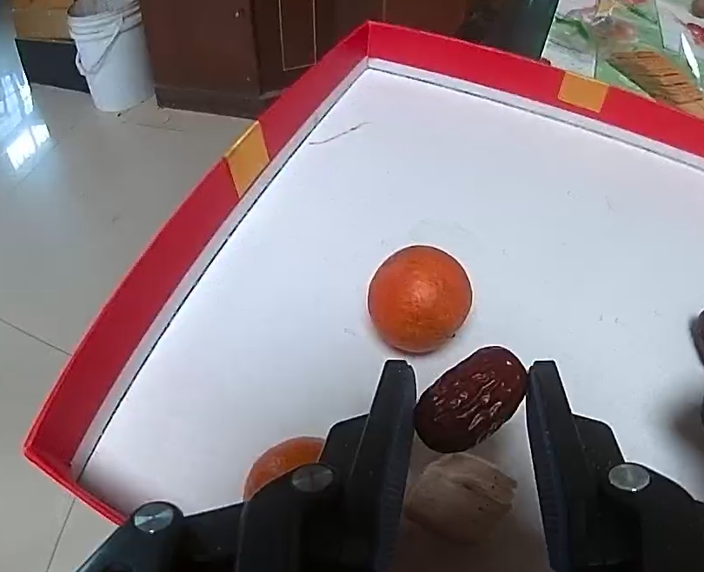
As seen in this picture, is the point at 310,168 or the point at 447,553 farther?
the point at 310,168

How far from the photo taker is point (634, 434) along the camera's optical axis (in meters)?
0.155

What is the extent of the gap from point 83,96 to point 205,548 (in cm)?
206.7

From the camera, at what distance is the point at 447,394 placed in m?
0.120

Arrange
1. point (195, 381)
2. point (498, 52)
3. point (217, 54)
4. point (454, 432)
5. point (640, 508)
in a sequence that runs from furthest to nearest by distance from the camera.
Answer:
point (217, 54) → point (498, 52) → point (195, 381) → point (454, 432) → point (640, 508)

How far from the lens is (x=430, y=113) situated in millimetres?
259

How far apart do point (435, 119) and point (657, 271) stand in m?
0.131

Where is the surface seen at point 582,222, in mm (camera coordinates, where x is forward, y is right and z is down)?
(214, 99, -27)

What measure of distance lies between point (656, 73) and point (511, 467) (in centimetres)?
29.3

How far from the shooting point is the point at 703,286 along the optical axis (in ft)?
0.631

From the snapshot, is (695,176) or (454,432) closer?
(454,432)

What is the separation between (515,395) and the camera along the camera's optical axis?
11.9 cm

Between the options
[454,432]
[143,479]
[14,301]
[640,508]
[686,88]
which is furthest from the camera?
[14,301]

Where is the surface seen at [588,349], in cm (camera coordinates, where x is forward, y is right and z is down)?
(17.5, 8.2, 2.4)

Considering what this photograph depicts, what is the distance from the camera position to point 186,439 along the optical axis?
157 mm

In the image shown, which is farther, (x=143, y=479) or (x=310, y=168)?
(x=310, y=168)

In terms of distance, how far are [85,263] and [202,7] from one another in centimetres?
74.7

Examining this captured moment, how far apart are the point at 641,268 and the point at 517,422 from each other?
0.093 metres

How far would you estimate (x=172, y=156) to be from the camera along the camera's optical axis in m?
1.467

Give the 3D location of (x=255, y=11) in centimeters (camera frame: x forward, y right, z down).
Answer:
(129.7, -28.9, -71.8)

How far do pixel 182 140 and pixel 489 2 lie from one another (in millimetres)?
1277

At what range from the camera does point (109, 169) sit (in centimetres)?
145.3

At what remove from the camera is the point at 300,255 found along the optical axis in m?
0.201
